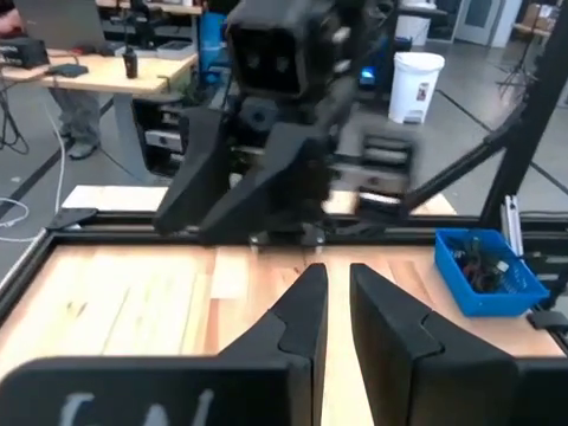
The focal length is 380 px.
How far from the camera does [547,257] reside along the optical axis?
69.1 cm

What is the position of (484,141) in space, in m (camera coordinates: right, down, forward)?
(0.313, -0.112, 0.579)

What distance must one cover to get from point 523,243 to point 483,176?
2346 mm

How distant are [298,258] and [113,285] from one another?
27.8 cm

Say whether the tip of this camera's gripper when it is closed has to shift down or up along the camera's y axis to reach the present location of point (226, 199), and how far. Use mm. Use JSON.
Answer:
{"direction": "up", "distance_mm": 27}

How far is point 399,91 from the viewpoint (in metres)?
3.46

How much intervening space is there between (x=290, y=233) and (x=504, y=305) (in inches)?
13.32

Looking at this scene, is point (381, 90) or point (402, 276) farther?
point (381, 90)

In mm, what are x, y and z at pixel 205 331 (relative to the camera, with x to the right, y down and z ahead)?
(-100, 152, 495)

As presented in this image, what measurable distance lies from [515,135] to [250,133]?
19.68 inches

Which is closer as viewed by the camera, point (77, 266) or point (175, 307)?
point (175, 307)

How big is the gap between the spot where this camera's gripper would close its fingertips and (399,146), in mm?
129

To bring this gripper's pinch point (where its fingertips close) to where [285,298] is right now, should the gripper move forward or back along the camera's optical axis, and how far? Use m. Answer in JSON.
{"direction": "back", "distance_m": 0.027}

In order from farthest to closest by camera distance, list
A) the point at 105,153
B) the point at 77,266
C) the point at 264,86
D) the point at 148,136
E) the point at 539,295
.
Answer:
1. the point at 105,153
2. the point at 77,266
3. the point at 539,295
4. the point at 148,136
5. the point at 264,86

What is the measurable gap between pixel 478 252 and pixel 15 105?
12.347 ft

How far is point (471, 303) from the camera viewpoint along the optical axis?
20.36 inches

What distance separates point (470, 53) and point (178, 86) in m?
4.86

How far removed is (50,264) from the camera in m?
0.58

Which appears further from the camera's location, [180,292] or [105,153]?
[105,153]

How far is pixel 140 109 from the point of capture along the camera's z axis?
0.26m

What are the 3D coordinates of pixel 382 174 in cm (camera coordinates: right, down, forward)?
(5.7, -2.2, 21.6)

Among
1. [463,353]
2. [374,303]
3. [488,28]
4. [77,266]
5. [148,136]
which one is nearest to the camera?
[463,353]

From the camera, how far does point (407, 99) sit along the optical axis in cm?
345.3

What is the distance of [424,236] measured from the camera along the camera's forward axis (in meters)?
0.67

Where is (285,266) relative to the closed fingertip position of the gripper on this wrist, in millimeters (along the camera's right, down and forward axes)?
(-13, 65, 500)

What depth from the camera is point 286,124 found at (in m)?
0.21

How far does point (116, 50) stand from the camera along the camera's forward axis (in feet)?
6.19
